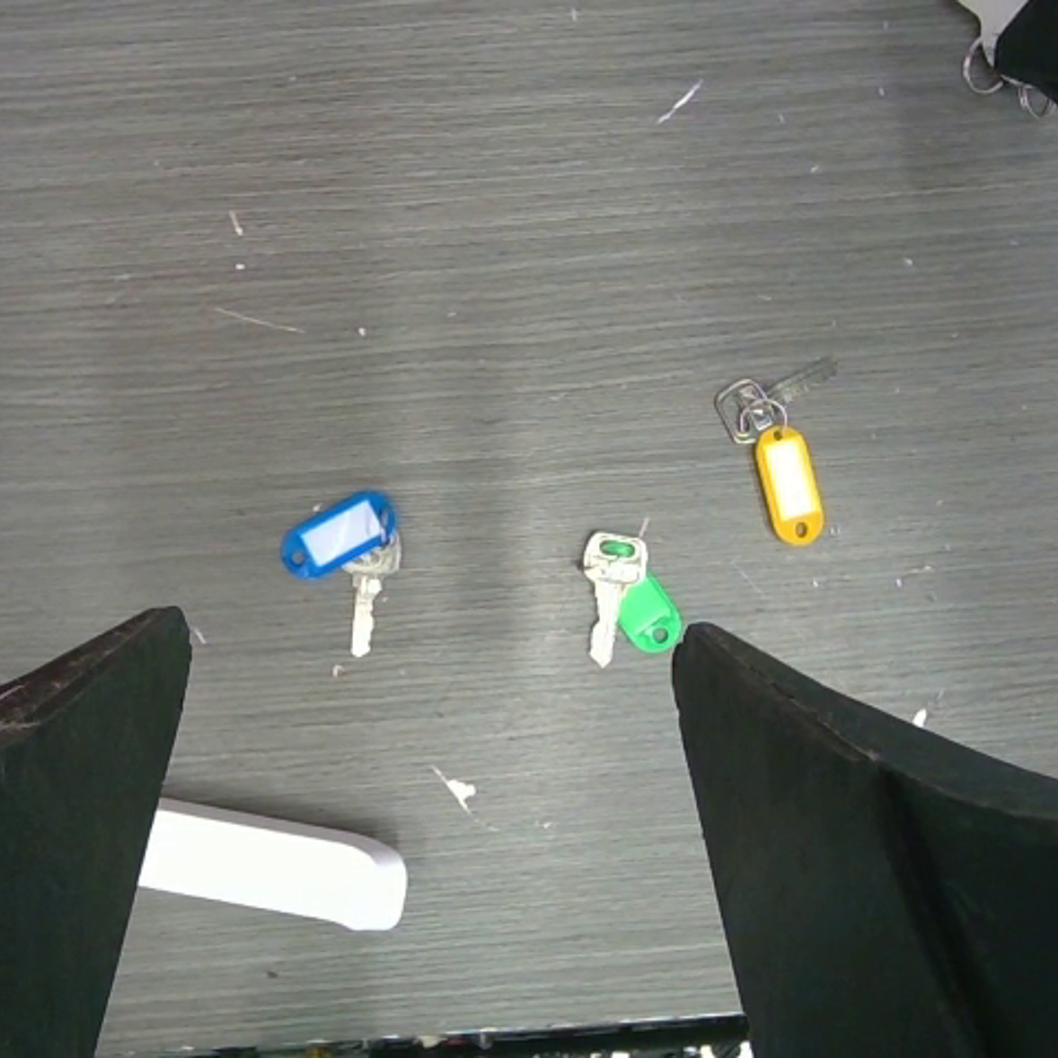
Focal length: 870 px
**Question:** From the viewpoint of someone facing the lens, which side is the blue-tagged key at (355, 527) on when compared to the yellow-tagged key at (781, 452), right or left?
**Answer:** right

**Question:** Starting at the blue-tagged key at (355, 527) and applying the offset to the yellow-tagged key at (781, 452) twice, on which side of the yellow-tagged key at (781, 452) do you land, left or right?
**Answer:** right

